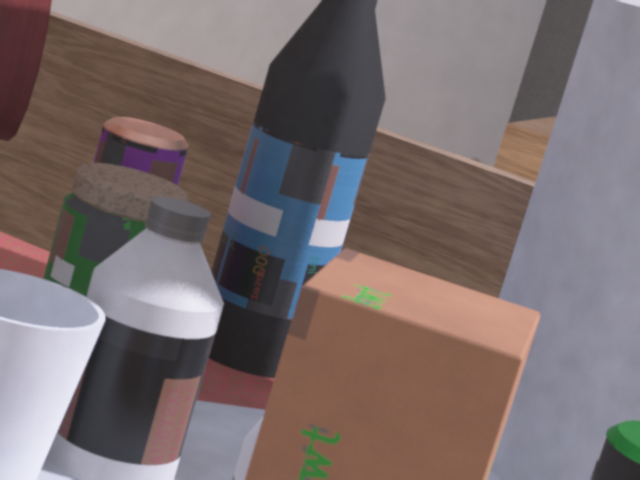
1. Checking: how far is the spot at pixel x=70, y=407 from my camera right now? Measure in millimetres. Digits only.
898
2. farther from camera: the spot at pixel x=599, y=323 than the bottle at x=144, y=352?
Yes.
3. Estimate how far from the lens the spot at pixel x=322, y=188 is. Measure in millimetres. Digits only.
1134
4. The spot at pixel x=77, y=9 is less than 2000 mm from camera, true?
No.
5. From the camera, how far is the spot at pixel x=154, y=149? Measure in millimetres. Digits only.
1096
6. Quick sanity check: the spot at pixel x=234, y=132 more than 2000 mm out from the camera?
No.
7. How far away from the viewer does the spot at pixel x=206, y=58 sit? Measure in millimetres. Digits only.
4276
